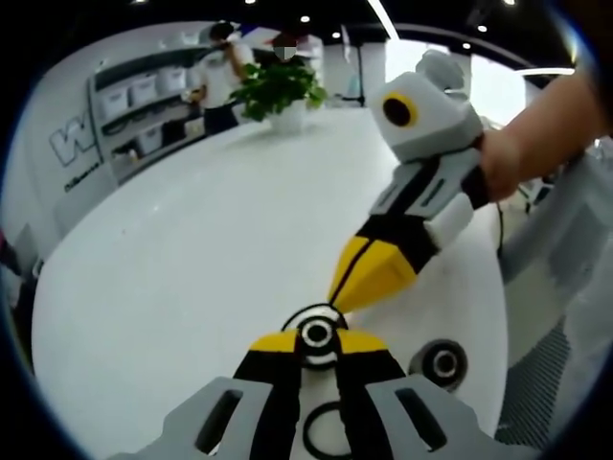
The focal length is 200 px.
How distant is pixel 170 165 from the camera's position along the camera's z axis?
611 mm

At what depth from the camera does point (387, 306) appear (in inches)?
6.05

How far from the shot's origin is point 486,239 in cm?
19.8

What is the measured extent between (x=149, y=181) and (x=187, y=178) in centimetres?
23.6

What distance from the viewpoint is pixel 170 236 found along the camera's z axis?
251mm

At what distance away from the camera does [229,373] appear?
0.116 metres

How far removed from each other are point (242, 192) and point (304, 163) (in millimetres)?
152

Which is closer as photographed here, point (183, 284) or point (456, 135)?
point (456, 135)

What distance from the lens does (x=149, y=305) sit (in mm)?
158

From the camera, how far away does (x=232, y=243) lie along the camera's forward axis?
0.748ft

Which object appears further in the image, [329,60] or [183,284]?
[329,60]

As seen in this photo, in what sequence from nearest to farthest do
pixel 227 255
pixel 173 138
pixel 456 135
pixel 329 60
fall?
pixel 456 135, pixel 227 255, pixel 173 138, pixel 329 60

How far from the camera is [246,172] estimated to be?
403 millimetres

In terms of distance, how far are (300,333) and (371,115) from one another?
1.313 meters

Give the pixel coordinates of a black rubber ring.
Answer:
(318, 333)

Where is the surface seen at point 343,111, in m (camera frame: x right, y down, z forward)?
(0.208, -0.873, 1.238)

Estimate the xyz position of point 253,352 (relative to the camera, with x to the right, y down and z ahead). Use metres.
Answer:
(-0.027, 0.053, 0.078)

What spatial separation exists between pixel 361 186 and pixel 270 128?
28.22 inches
